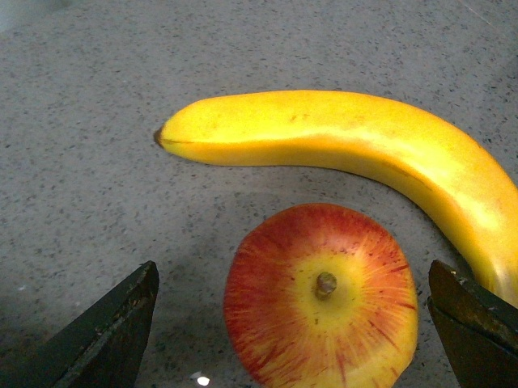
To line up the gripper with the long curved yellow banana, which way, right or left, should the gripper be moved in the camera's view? right
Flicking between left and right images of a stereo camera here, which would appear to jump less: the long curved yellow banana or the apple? the long curved yellow banana
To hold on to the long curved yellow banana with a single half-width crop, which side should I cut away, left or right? left
